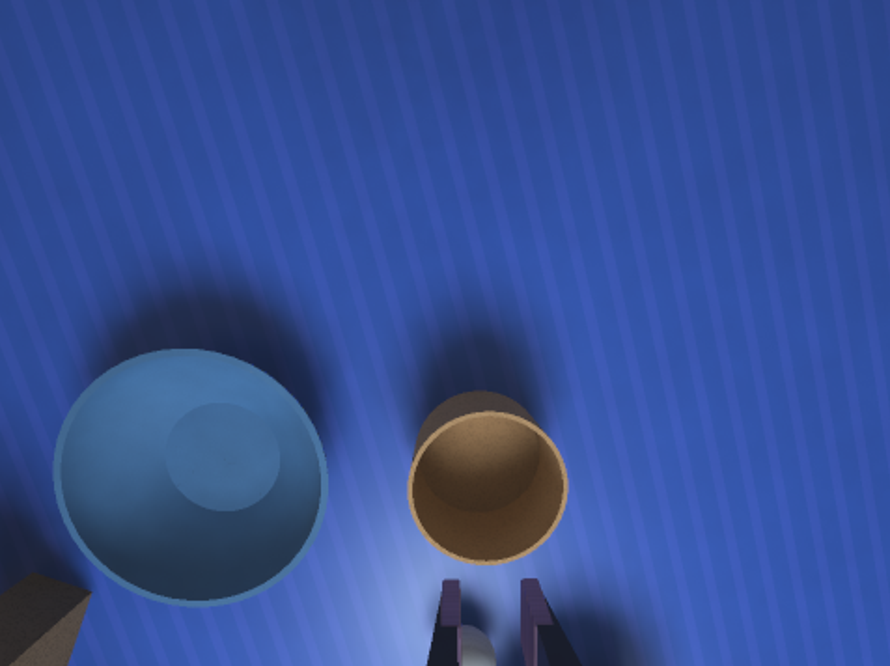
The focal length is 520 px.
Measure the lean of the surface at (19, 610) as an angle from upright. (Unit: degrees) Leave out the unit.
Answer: 0
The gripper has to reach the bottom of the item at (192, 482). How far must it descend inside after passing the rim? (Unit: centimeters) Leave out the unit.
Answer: 4
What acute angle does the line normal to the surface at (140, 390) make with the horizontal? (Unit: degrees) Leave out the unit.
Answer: 41
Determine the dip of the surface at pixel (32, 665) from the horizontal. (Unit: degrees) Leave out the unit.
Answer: 90
